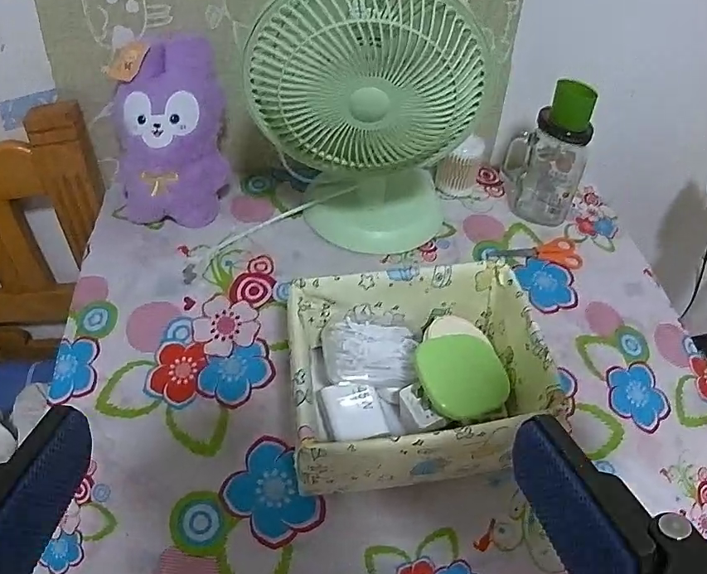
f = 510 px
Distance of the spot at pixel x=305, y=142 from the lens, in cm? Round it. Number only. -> 44
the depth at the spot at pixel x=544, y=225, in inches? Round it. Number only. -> 25
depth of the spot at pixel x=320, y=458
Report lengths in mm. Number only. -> 330
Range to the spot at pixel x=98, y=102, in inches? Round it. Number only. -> 22
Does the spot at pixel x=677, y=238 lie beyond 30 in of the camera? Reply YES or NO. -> YES
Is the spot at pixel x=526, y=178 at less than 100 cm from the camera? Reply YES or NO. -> YES
